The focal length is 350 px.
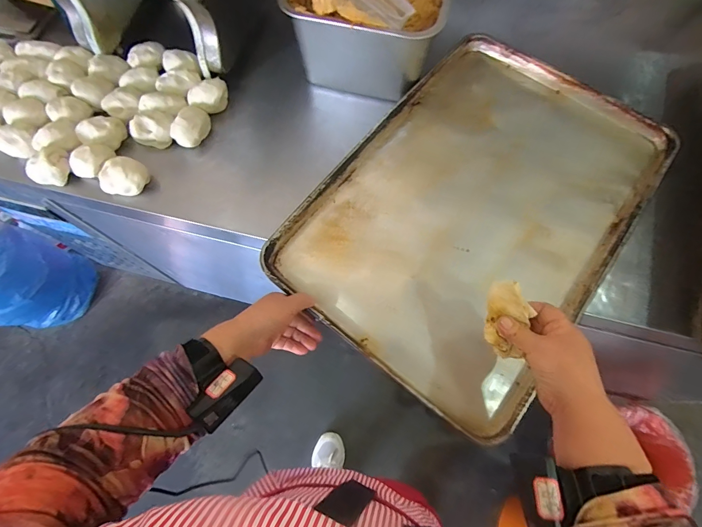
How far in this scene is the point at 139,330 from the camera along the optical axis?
1332 mm

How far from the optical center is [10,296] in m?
1.031

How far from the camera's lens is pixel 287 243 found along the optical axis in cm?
53.9

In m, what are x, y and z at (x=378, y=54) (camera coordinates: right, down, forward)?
(0.048, -0.365, 0.613)

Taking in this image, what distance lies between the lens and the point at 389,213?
1.827ft

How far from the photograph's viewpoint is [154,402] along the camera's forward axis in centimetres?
32.6

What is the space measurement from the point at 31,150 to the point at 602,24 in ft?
3.884

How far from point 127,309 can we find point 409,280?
125.0 centimetres

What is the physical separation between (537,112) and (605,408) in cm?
51.7

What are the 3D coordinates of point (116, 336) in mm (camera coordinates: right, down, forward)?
(-880, 273, 1318)

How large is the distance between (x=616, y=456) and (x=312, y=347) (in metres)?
0.332

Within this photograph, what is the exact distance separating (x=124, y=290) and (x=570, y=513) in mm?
1489

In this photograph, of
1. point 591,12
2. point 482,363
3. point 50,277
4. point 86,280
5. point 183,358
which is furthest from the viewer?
point 86,280

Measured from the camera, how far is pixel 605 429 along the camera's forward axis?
0.295 m

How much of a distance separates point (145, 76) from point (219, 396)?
618 mm

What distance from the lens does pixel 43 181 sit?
594 millimetres

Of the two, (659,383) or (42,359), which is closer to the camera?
(659,383)

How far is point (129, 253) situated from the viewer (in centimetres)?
100.3

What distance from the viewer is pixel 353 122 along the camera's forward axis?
66.1 centimetres

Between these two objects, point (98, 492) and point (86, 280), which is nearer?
point (98, 492)

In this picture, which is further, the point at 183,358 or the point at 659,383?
the point at 659,383

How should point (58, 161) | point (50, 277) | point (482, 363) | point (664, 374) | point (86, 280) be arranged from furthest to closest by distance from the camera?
point (86, 280)
point (50, 277)
point (664, 374)
point (58, 161)
point (482, 363)

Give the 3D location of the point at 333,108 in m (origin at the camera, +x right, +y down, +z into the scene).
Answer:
(-0.031, -0.284, 0.646)
